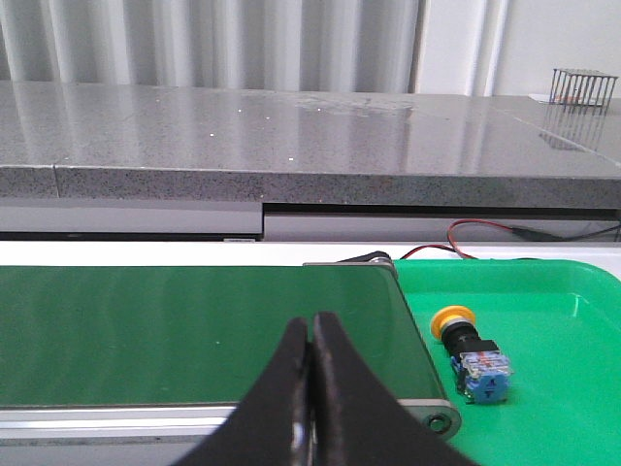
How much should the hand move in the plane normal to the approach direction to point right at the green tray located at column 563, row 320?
right: 23.1 centimeters; down: 17.1 centimeters
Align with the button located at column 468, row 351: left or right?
right
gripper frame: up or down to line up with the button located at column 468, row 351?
down
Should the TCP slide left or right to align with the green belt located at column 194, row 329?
left
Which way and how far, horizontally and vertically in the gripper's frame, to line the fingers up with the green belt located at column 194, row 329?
left: 7.8 centimeters; down: 10.5 centimeters
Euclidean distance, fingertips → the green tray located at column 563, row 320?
roughly 40.6 centimeters
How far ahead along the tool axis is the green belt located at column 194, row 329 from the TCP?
roughly 17.1 centimeters
